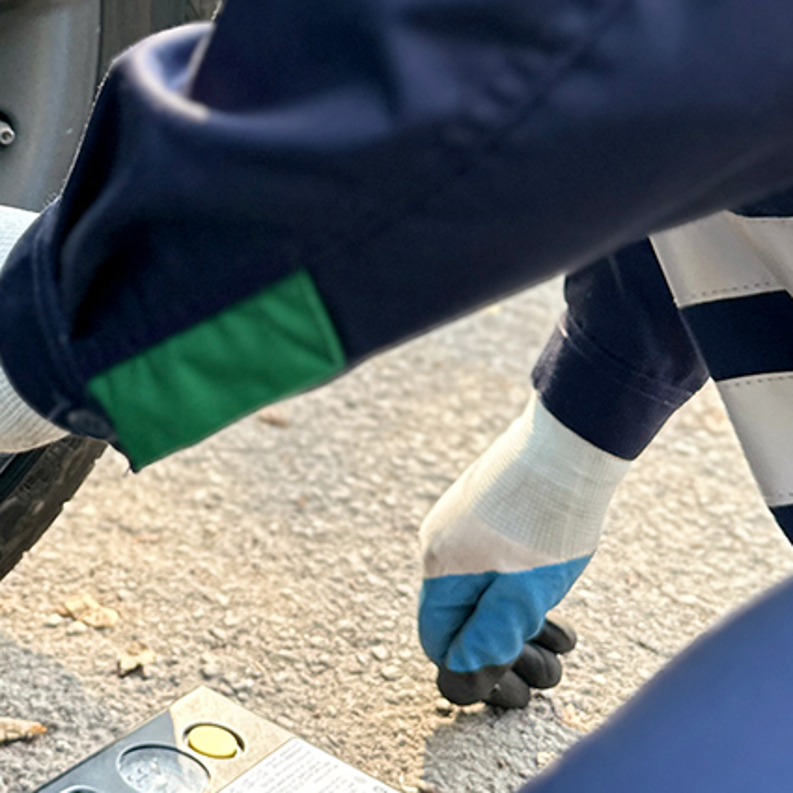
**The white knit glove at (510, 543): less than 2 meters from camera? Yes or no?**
Yes

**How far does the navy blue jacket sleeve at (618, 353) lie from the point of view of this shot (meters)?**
Roughly 1.20 meters

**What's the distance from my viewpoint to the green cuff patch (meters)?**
Roughly 0.79 meters

